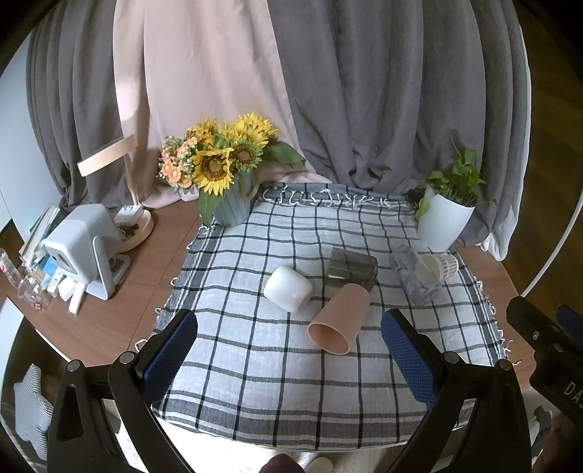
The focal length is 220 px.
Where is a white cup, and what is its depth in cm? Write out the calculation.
Position in the image: (286, 288)
Endpoints: (269, 276), (307, 302)
Apparent size = sqrt((307 - 269)^2 + (302 - 276)^2) = 46 px
Physical size: about 7.5 cm
Depth = focal length * physical size / apparent size = 220 * 7.5 / 46 = 35.9 cm
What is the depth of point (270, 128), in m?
0.453
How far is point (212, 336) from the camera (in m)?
0.350
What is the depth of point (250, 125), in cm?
44.6
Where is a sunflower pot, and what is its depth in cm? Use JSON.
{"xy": [231, 212], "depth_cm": 54.3}
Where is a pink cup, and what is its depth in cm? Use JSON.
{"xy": [343, 332], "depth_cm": 28.8}
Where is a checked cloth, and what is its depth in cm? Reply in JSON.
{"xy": [254, 380], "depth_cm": 29.6}
